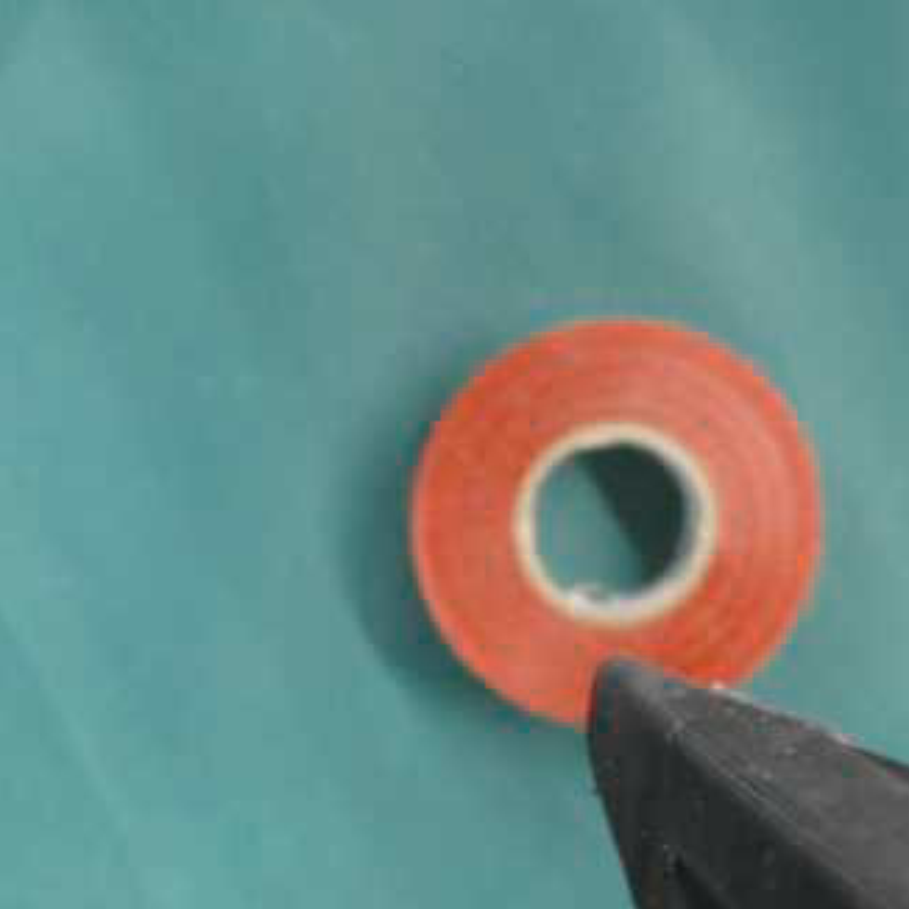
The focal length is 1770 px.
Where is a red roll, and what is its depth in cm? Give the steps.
Position in the image: (662, 391)
Endpoints: (417, 566), (814, 461)
Span in the image = √((814 - 417)² + (566 - 461)²) = 411 px
Real span ≈ 7.5 cm
Distance = focal length × real span / span in the image = 1770 × 7.5 / 411 = 32.3 cm
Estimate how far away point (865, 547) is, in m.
0.345
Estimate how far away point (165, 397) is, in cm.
34.8
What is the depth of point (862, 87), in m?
0.336
